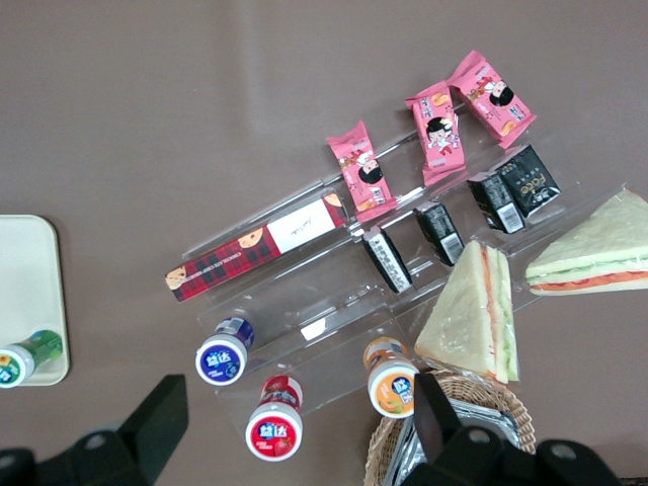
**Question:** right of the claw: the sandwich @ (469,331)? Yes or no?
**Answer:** Yes.

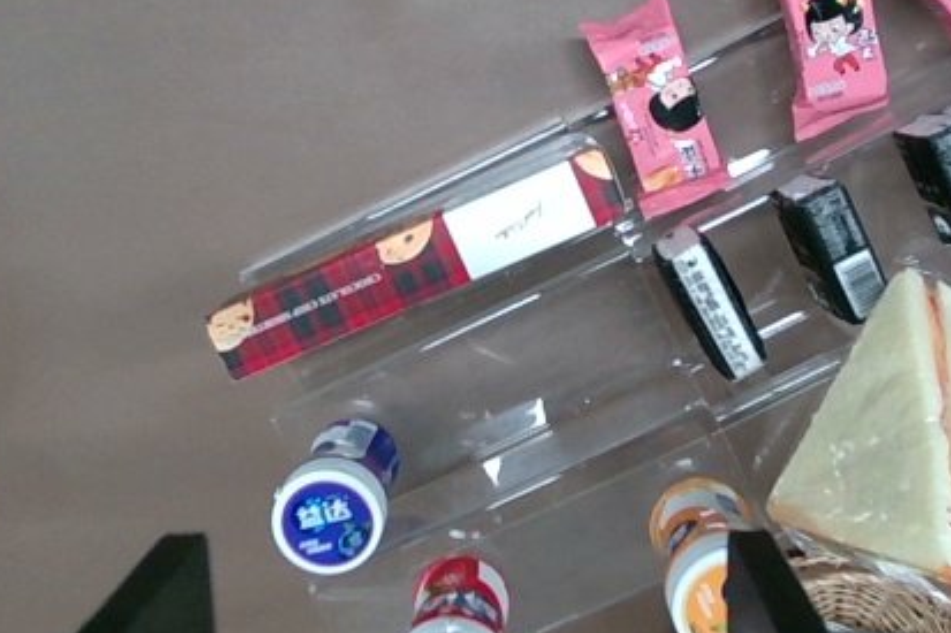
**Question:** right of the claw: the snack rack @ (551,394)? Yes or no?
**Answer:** Yes.

